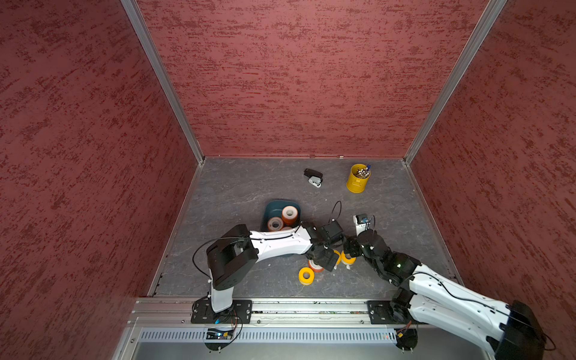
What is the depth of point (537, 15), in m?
0.607
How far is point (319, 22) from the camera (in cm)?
75.4
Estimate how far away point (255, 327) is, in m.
0.735
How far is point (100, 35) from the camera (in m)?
0.621
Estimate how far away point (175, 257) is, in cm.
88.2
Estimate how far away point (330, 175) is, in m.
1.151
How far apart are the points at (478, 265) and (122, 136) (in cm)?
131.7
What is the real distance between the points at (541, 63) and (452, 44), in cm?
30.3
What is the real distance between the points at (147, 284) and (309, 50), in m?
1.095
